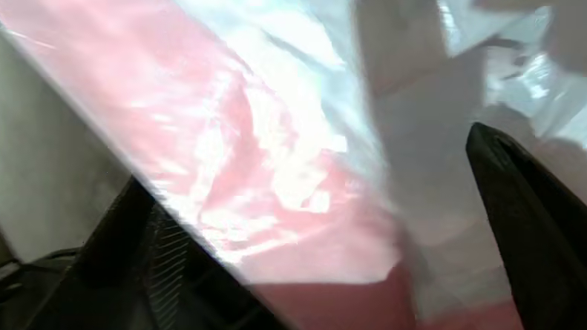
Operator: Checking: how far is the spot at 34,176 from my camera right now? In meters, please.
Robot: 0.982 m
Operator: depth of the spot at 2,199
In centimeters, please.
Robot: 107.0 cm
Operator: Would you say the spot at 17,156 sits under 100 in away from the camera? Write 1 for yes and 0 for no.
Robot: 1
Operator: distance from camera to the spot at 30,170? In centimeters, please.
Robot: 98.4 cm
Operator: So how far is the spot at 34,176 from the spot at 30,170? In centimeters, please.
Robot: 1.5 cm
